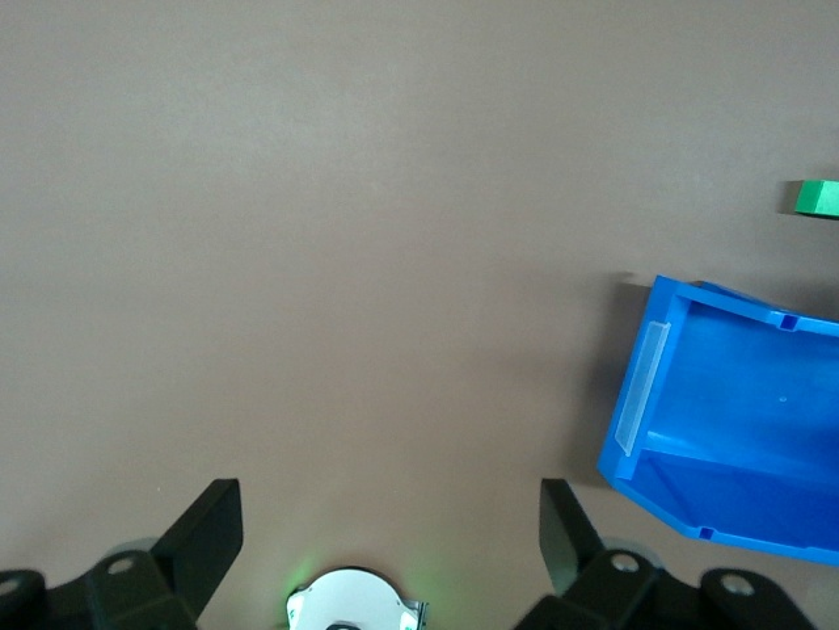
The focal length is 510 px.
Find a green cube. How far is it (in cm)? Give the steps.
Location: (819, 193)
Opposite edges: (817, 180), (817, 214)
Apparent size = 214 - 180 = 34 px
Physical size ≈ 3.6 cm
Depth = focal length × physical size / apparent size = 510 × 3.6 / 34 = 54.0 cm
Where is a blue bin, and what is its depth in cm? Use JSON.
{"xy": [721, 445], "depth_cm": 63.4}
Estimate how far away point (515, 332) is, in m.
0.619
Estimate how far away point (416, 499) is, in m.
0.683
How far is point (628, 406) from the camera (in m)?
0.581
